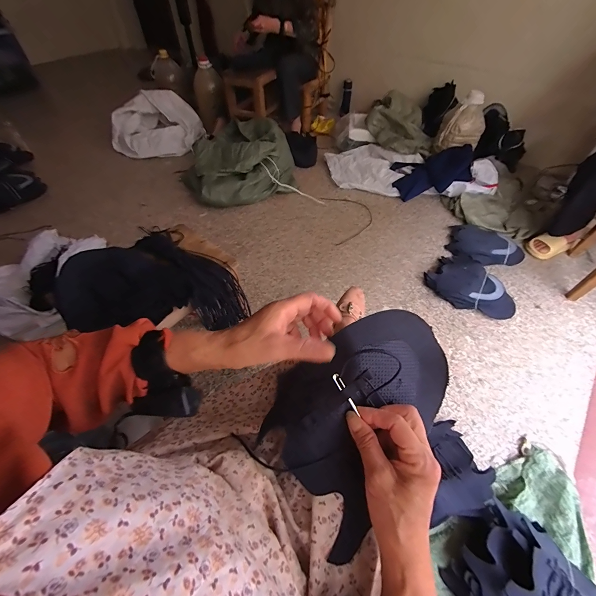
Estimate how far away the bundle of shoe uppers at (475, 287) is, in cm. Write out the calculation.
Edge pixels: (437, 263), (513, 316)
True size ≈ 36.0 cm
Apparent size = √((513 - 437)² + (316 - 263)²) = 93 px
Focal length ≈ 290 px
Depth = focal length × true size / apparent size = 290 × 36.0 / 93 = 112.3 cm
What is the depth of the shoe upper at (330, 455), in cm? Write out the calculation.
Edge pixels: (447, 362), (328, 562)
True size ≈ 25.9 cm
Apparent size = √((447 - 328)² + (562 - 362)²) = 233 px
Depth = focal length × true size / apparent size = 290 × 25.9 / 233 = 32.2 cm
